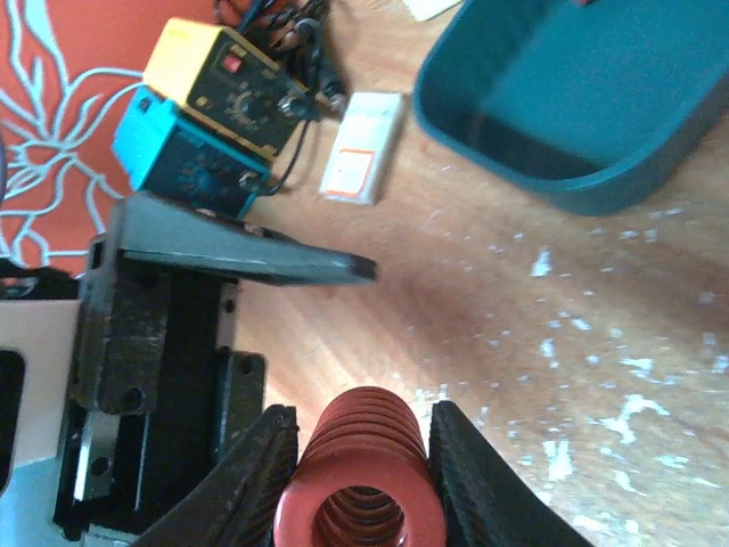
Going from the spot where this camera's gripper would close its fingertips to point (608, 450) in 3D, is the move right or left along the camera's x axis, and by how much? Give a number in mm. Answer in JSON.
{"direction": "right", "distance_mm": 124}

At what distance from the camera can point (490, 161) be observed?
0.237 m

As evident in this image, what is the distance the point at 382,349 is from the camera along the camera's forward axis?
12.79 inches

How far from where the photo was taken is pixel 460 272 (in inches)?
11.97

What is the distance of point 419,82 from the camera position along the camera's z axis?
29.1cm

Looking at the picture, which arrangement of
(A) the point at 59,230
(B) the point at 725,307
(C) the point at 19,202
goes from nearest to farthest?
(B) the point at 725,307 < (C) the point at 19,202 < (A) the point at 59,230

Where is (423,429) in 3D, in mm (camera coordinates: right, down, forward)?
(40, 102, 285)

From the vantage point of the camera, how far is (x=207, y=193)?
0.454 metres

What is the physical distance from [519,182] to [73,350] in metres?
0.204

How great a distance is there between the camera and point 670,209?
237 millimetres

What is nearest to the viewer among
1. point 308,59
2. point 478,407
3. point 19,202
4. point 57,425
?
point 57,425

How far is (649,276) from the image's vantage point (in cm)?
23.3

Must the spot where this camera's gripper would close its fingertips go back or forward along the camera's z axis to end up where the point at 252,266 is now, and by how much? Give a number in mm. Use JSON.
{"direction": "forward", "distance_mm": 27}

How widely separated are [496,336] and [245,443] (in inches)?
8.97

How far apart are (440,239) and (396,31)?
0.772 feet

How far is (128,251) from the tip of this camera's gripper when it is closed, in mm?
92

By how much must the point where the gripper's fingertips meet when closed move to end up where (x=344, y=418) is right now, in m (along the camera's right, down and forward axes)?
(-0.005, 0.000, 0.003)

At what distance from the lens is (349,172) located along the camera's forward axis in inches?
14.66

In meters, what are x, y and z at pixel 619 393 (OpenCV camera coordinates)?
(0.133, 0.063, 0.225)

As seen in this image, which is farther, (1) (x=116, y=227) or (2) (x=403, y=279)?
(2) (x=403, y=279)

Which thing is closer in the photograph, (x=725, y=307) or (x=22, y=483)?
(x=22, y=483)

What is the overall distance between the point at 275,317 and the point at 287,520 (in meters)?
0.337

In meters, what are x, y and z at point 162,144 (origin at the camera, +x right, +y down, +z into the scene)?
(-0.183, -0.117, 0.405)

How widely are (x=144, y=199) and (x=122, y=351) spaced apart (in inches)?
1.86

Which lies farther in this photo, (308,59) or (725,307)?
(308,59)

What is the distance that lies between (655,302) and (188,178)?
1.307 feet

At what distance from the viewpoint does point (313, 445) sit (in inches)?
3.56
